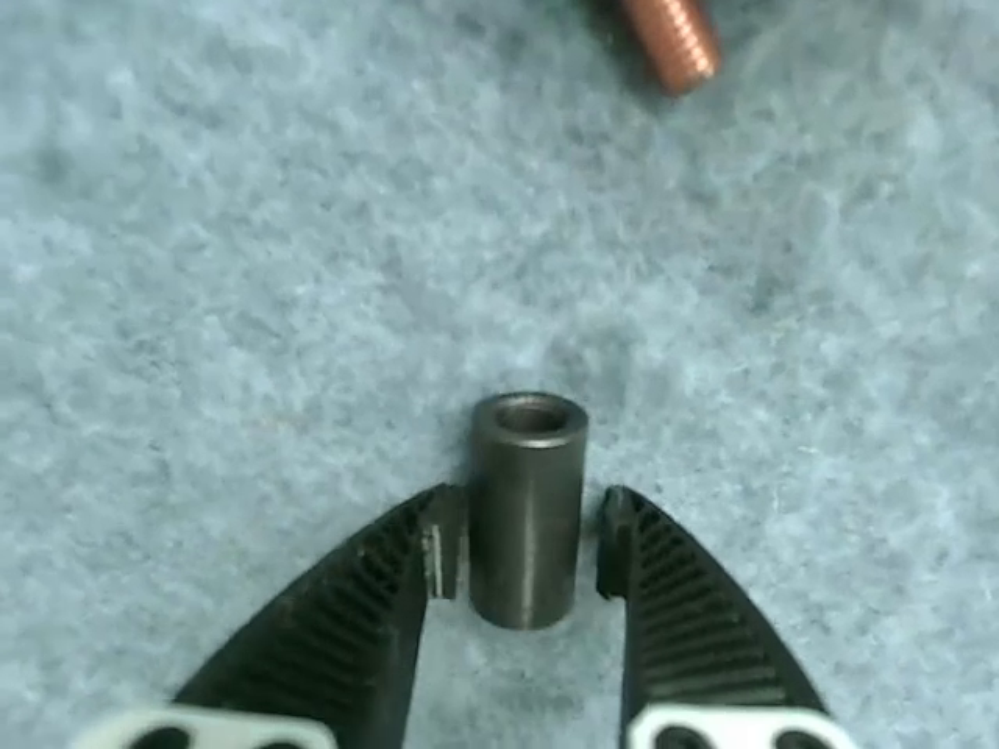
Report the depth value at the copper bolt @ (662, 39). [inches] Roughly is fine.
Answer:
3 inches.
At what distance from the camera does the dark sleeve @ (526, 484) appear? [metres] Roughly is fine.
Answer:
0.10 metres.
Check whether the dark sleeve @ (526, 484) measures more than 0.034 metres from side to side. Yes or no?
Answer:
No.
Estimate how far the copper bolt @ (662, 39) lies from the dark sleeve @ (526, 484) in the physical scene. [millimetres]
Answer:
61 millimetres.
